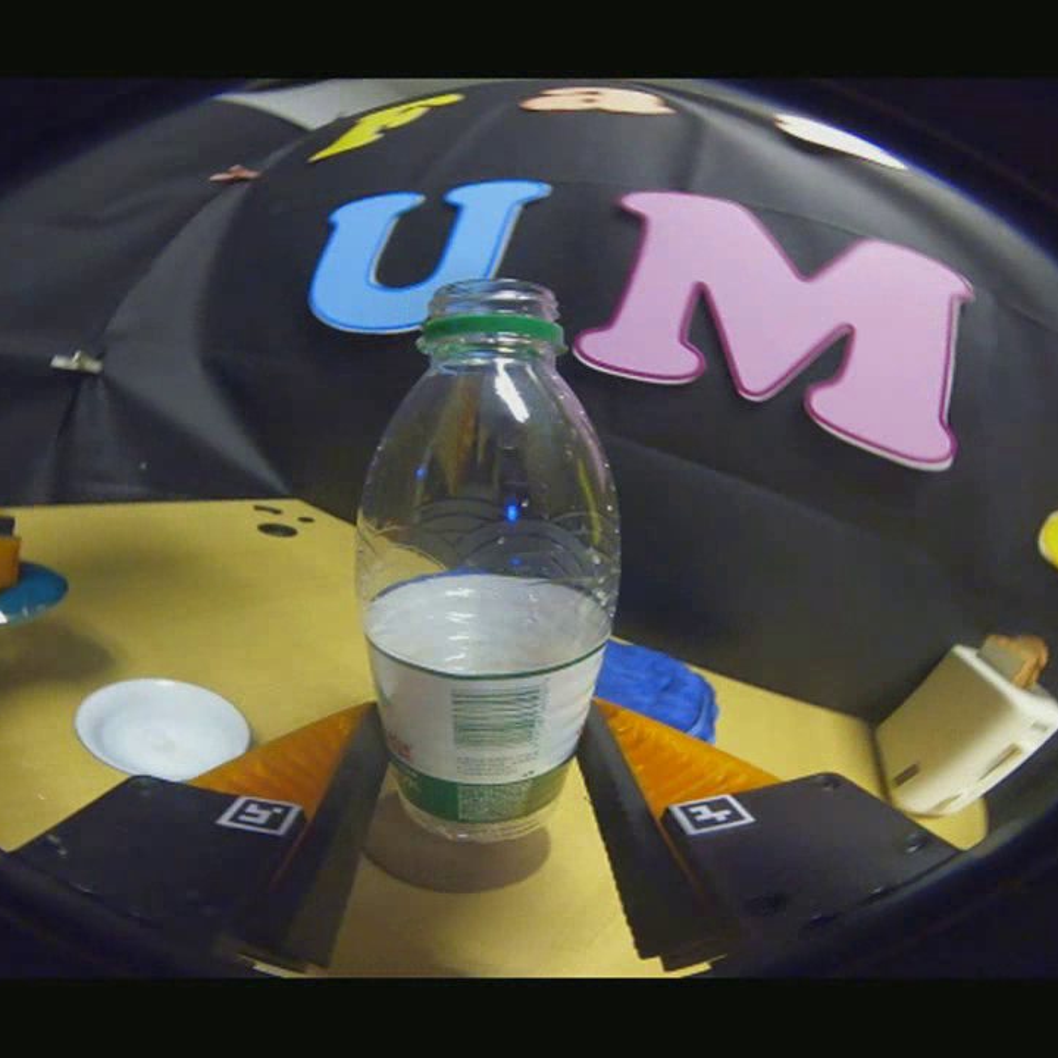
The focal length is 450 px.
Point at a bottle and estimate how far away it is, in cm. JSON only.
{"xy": [490, 497], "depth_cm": 8.9}
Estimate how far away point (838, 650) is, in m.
0.37
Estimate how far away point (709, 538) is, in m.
0.41
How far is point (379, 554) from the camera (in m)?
0.10
